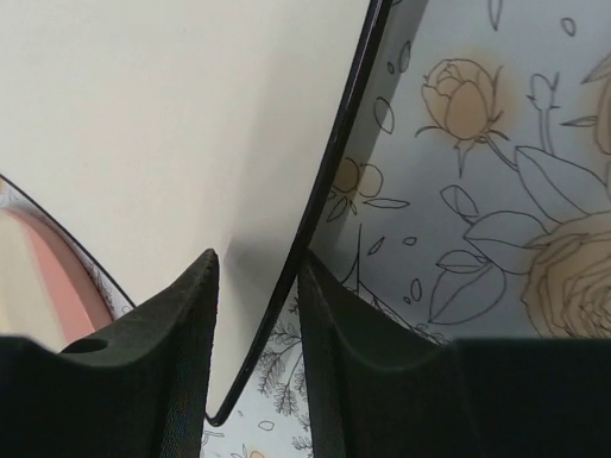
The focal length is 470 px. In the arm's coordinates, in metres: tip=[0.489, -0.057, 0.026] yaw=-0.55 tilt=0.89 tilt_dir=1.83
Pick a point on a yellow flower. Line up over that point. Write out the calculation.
Yellow flower: at (583, 293)
Going straight down, the gripper lands at: (277, 251)
Gap right in the picture ≈ 0.085 m
Gap up in the picture ≈ 0.013 m, after correcting for the viewing angle (in raw pixels, the point is below the landing spot)
Picture right, in the arm's axes = (cos(yaw), sin(yaw)) = (cos(-0.55), sin(-0.55)) = (0.853, -0.523)
Picture up, in the arm's axes = (-sin(yaw), cos(yaw)) = (0.523, 0.853)
Move = gap right * picture right + gap up * picture up = 0.085 * (0.853, -0.523) + 0.013 * (0.523, 0.853) = (0.079, -0.033) m
New position = tip + move = (0.489, -0.057) + (0.079, -0.033) = (0.568, -0.090) m
Distance to move = sqrt(0.079^2 + (-0.033)^2) = 0.086 m
Already lined up (within 0.02 m)? 0.086 >= 0.02, so no
